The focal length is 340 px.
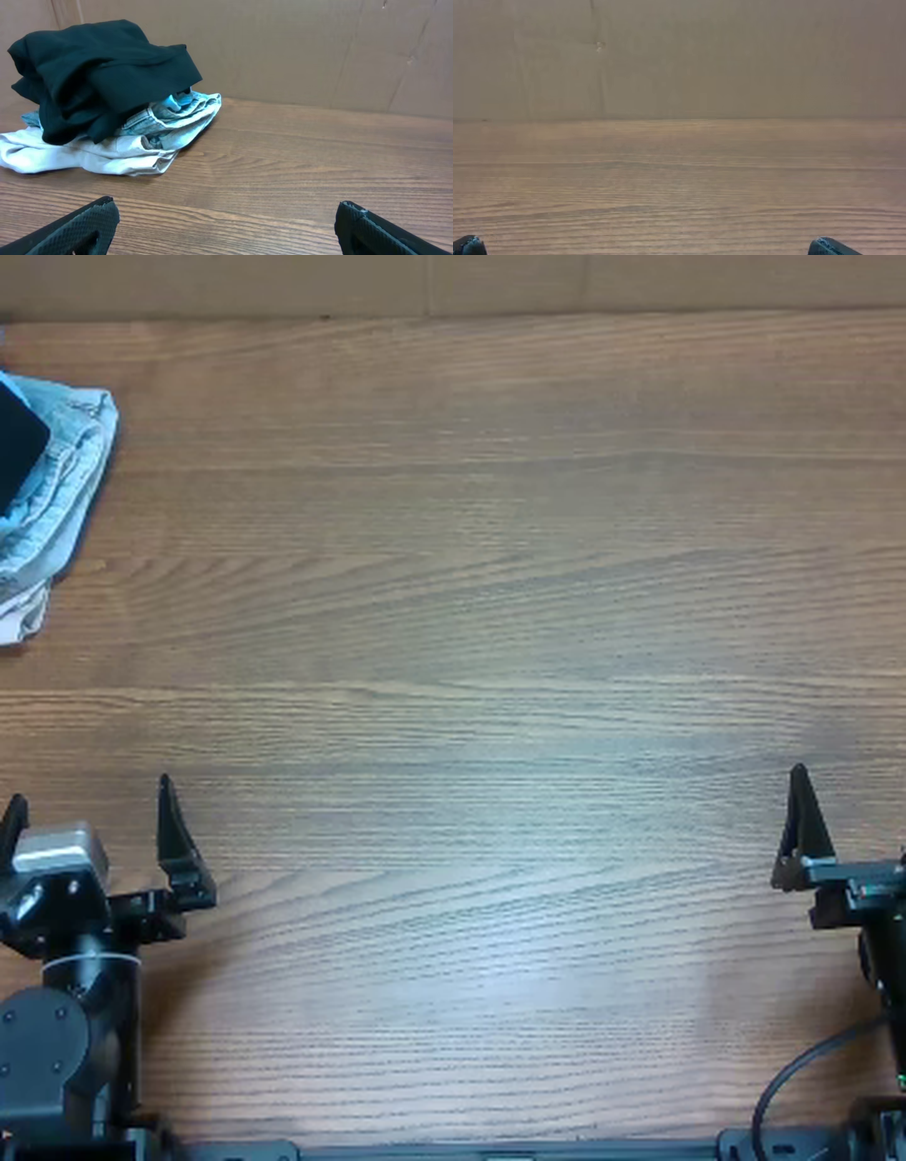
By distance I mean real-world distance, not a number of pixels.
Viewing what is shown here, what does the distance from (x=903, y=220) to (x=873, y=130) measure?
23.9 centimetres

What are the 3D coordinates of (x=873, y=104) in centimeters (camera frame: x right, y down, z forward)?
(33.9, -4.0, 63.3)

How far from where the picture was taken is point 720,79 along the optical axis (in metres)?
0.62

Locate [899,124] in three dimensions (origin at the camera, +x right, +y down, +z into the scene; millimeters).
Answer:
(368, -4, 612)

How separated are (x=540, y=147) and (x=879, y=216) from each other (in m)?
0.48

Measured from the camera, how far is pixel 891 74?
0.61 meters

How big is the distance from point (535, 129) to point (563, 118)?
5.7 cm

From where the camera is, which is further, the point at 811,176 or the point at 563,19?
the point at 563,19

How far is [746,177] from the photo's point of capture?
1.533ft

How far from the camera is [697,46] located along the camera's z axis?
1.945ft

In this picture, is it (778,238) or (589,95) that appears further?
(589,95)

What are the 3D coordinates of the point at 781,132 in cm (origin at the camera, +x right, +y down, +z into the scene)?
(17.0, 0.8, 59.0)

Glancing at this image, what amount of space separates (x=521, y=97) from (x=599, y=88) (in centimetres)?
15.4

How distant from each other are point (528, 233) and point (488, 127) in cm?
34.4

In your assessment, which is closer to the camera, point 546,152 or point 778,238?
point 778,238

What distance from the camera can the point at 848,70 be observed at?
60.8cm

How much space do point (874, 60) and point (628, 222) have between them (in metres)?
0.49

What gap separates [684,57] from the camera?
60.1 cm

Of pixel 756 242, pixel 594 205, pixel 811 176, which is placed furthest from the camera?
pixel 811 176

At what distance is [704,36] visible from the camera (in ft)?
1.92

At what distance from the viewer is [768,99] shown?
0.63 m

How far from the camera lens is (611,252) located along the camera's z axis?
1.124 ft

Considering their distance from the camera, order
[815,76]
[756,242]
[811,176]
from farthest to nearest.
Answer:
[815,76], [811,176], [756,242]
